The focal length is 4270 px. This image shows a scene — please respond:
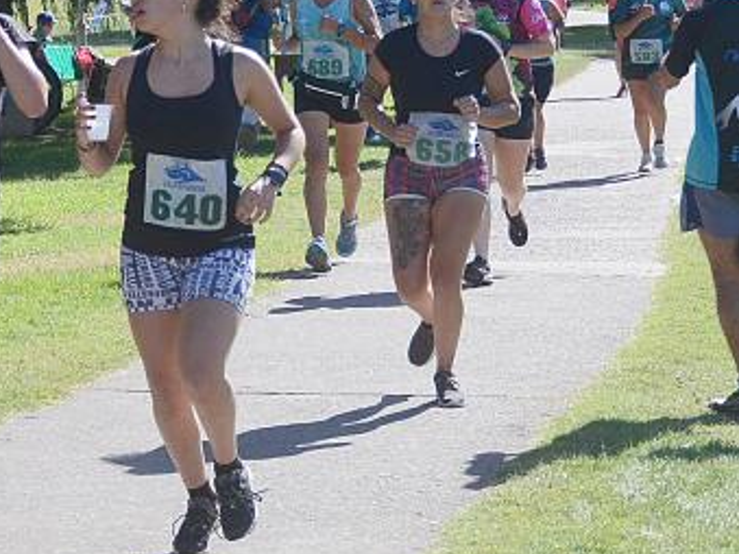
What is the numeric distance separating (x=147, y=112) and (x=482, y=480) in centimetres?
240

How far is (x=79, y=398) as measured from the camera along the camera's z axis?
697 inches

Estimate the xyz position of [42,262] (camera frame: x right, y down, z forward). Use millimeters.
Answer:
(-2063, -90, 27040)

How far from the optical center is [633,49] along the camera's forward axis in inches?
1429

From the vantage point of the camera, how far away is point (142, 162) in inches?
506

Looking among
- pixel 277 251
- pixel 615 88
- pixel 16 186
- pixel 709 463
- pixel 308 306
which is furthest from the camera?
pixel 615 88

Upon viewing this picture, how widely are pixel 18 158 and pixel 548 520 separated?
30.7 metres

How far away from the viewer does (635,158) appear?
40.3 metres

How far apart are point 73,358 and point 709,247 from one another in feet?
12.9

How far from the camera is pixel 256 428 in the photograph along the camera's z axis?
1660 centimetres

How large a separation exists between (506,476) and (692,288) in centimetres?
918

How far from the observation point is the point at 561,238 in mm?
28251

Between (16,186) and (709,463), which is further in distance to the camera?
(16,186)

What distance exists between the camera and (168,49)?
1288cm

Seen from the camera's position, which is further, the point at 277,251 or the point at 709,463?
the point at 277,251

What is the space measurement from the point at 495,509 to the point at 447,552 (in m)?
1.10

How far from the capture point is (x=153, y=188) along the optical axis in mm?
12731

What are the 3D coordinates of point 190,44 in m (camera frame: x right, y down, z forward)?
(-0.54, -0.70, 12.82)

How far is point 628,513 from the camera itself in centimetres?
1335

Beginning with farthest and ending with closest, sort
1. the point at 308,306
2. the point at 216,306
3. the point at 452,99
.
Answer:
the point at 308,306 → the point at 452,99 → the point at 216,306

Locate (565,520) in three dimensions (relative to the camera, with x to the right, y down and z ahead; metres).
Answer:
(0.61, 0.75, 13.22)

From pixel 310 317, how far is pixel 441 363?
454 cm
